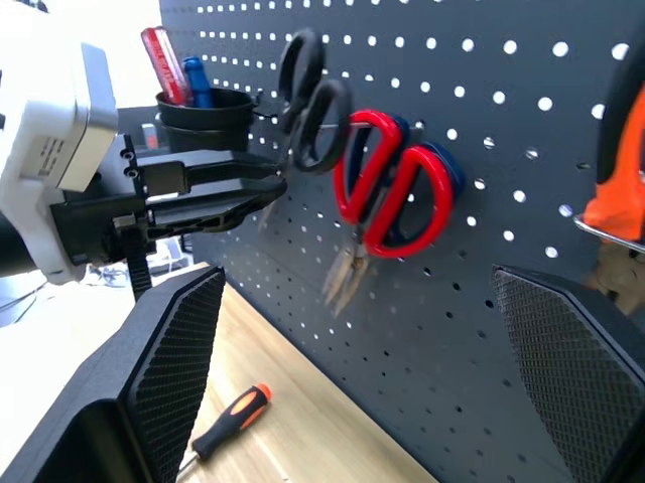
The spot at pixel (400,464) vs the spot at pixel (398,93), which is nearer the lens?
the spot at pixel (398,93)
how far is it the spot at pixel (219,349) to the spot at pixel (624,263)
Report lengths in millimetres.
398 mm
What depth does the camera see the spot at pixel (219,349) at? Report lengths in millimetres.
461 mm
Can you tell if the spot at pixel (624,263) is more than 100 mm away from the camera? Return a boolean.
true
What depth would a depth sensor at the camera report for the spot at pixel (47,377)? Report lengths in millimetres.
427 mm
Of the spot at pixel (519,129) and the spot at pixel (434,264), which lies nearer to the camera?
the spot at pixel (519,129)
